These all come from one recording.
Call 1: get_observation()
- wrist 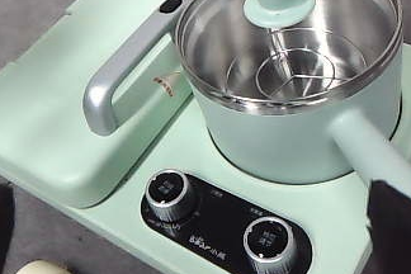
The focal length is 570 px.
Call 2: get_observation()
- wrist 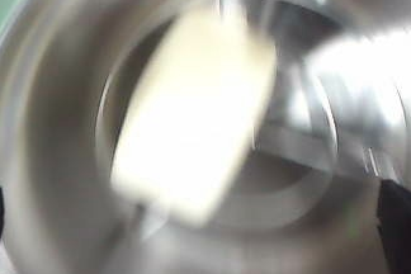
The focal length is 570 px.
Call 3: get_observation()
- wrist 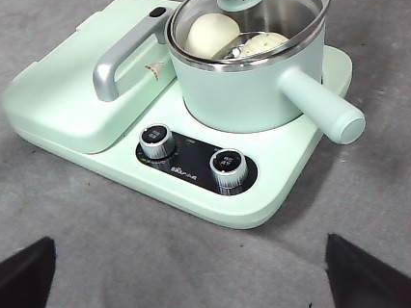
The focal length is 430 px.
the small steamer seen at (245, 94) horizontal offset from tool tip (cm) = right: 5
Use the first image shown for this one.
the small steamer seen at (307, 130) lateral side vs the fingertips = right
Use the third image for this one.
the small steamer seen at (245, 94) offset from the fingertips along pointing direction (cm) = 29
